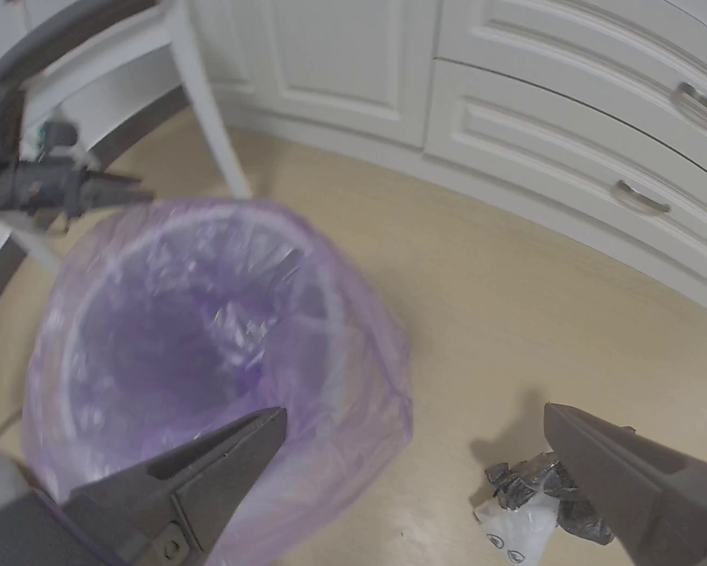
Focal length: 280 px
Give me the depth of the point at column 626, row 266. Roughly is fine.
40 centimeters
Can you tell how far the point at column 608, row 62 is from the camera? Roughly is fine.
20 centimeters
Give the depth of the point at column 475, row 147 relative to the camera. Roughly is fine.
42 centimeters
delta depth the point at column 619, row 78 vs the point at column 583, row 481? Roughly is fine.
15 centimeters
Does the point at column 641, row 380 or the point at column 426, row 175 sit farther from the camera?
the point at column 426, row 175
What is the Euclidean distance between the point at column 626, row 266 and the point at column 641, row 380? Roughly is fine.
25 centimeters
